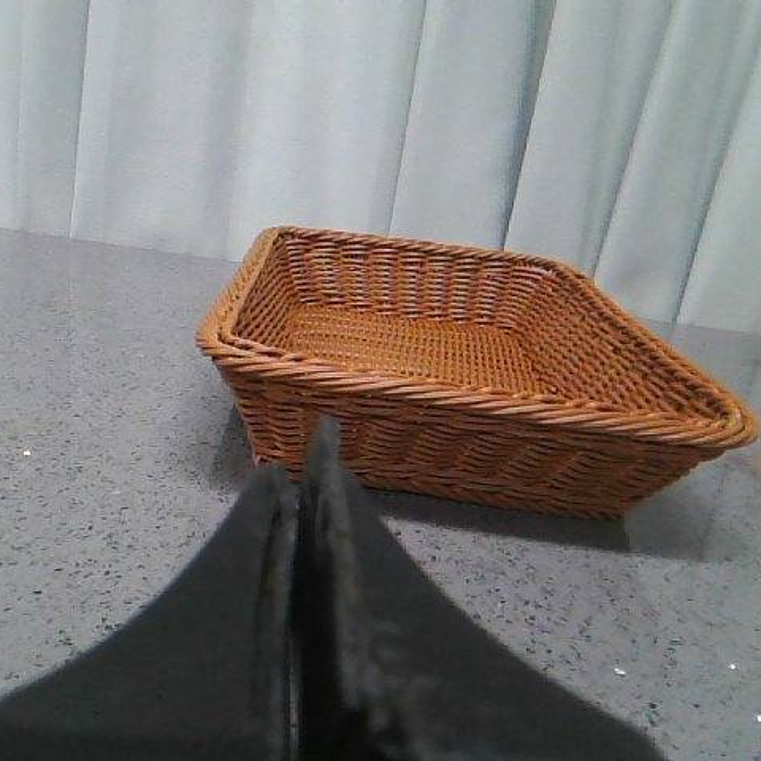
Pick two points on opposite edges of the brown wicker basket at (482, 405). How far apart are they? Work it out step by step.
Real size ≈ 23.9 cm
Opposite edges: (197, 334), (755, 416)
Apparent size = √((755 − 197)² + (416 − 334)²) = 564 px
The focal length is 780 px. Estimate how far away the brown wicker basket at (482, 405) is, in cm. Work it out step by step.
Depth = focal length × real size / apparent size = 780 × 23.9 / 564 = 33.1 cm
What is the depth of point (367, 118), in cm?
74.1
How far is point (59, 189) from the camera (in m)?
0.774
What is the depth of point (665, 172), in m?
0.757
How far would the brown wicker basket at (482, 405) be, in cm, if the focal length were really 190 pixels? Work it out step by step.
Depth = focal length × real size / apparent size = 190 × 23.9 / 564 = 8.1 cm
